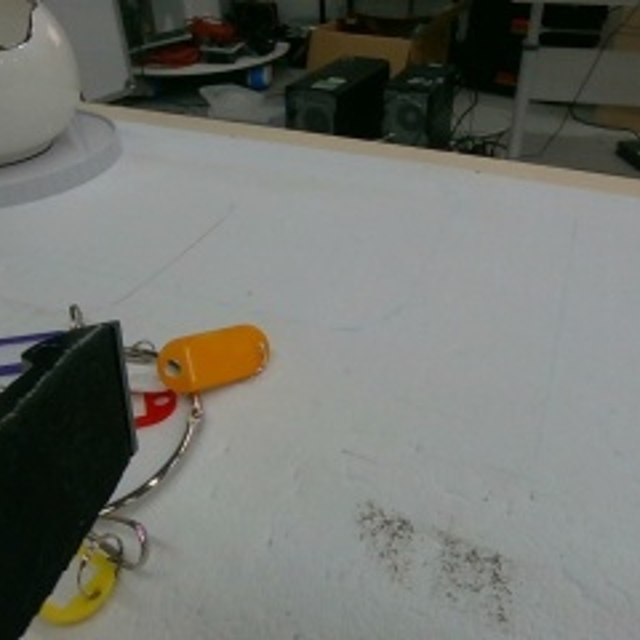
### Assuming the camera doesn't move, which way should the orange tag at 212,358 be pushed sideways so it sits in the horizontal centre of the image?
Right

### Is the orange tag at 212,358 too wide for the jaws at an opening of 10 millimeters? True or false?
True

